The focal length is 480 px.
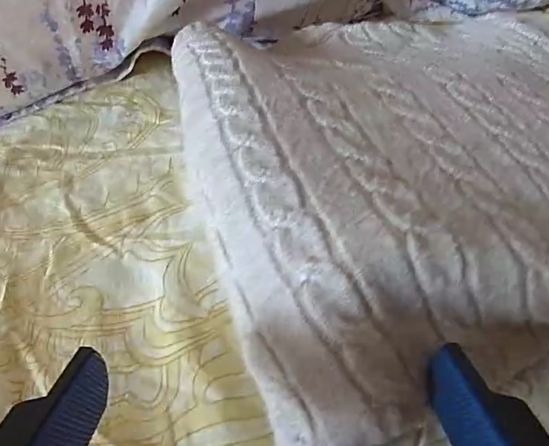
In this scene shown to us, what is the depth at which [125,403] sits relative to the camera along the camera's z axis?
0.482ft

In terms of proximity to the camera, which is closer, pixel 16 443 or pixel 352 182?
pixel 16 443

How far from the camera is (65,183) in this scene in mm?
230

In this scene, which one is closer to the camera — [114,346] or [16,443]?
[16,443]

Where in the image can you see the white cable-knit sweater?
[429,189]

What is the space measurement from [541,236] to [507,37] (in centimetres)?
15.3

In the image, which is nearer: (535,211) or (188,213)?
(535,211)

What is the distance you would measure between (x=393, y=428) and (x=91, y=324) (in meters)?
0.117

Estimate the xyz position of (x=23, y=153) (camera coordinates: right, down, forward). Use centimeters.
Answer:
(-14.6, -4.1, 25.1)

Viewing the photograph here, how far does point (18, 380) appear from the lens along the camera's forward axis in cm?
15.1

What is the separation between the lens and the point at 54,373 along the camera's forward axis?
154 millimetres

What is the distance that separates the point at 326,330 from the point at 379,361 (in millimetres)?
15

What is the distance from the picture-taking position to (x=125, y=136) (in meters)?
0.255

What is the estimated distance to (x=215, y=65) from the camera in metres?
0.201

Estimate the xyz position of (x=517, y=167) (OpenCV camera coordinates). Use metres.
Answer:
(0.078, -0.018, 0.139)

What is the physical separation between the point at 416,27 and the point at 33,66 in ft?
0.751

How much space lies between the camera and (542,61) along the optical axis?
0.200 metres

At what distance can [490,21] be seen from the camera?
0.801 ft
